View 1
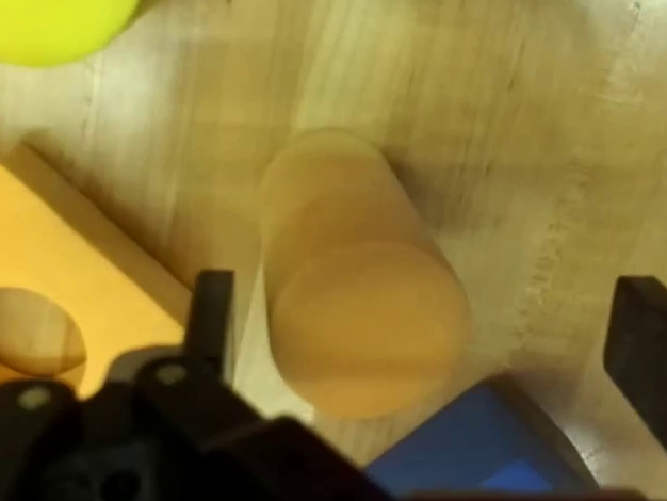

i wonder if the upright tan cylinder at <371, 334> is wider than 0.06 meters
no
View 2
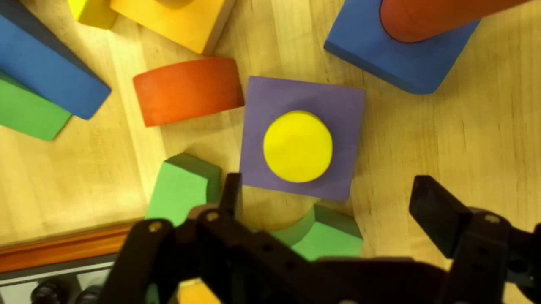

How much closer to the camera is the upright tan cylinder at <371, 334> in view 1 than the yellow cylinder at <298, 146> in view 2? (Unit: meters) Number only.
0.023
